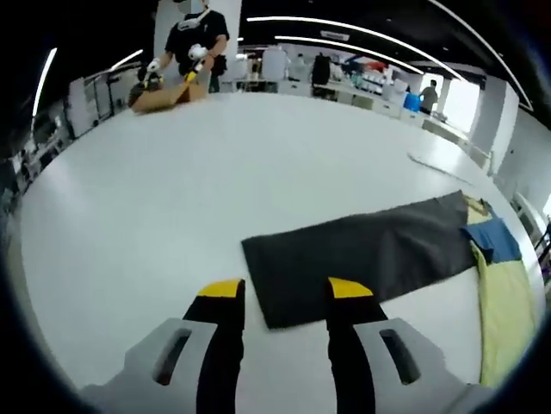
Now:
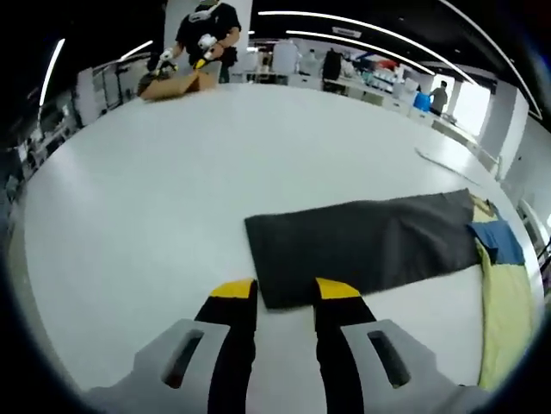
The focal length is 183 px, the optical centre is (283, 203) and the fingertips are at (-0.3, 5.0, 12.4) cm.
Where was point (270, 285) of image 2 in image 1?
[270, 306]
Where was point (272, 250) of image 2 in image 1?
[270, 271]
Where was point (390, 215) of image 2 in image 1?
[385, 227]
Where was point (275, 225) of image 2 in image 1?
[272, 246]
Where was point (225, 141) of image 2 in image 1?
[218, 155]
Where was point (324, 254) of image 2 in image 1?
[320, 272]
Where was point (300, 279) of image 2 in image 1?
[297, 298]
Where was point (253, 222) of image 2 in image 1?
[250, 244]
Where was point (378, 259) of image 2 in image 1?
[373, 272]
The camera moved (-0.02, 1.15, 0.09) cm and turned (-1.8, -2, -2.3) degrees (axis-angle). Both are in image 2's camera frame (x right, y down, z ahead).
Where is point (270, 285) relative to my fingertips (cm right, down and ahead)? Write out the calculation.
Same point in image 1: (270, 306)
Lens distortion: too large to triangulate
Depth ≈ 13.0 cm
Right of the camera ≈ -1.0 cm
Down from the camera ≈ 6.2 cm
Offset = (right, down, depth) - fingertips = (-1.0, 6.2, 13.0) - (-0.3, 5.0, 12.4) = (-0.7, 1.2, 0.6) cm
Is that point where the fingertips would close? maybe
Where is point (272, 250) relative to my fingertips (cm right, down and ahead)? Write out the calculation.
Same point in image 1: (270, 271)
Lens distortion: too large to triangulate
Depth ≈ 15.1 cm
Right of the camera = (x - centre x) × depth / focal length = (272 - 283) × 15.1 / 183 = -0.9 cm
Down from the camera = (y - centre y) × depth / focal length = (250 - 203) × 15.1 / 183 = 3.9 cm
Offset = (right, down, depth) - fingertips = (-0.9, 3.9, 15.1) - (-0.3, 5.0, 12.4) = (-0.6, -1.1, 2.7) cm
Is that point where the fingertips would close? no
